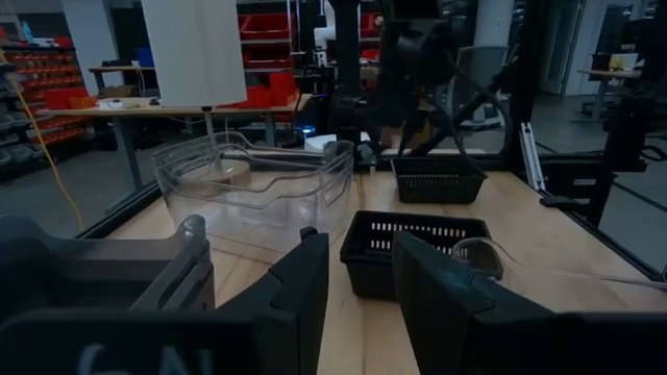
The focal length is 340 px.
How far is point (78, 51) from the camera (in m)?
3.483
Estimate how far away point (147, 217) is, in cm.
57.7
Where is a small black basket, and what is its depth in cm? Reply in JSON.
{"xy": [434, 180], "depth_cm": 59.4}
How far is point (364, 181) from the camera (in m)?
0.721
